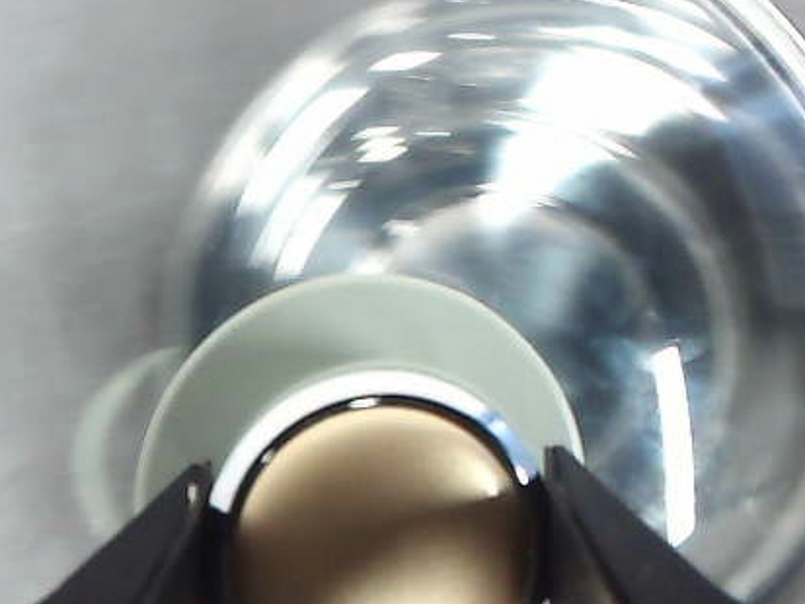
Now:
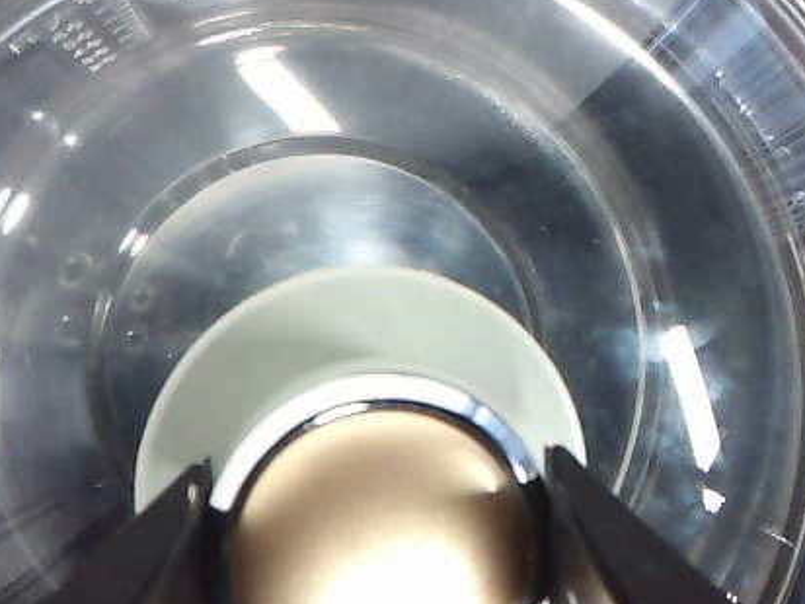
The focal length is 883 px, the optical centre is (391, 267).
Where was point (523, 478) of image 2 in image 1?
moved
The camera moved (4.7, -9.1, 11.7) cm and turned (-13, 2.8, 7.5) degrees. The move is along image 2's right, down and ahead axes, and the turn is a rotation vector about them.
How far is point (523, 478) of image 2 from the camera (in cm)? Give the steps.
In image 1: it moved, so can't triangulate
Depth by eye ≈ 11.6 cm
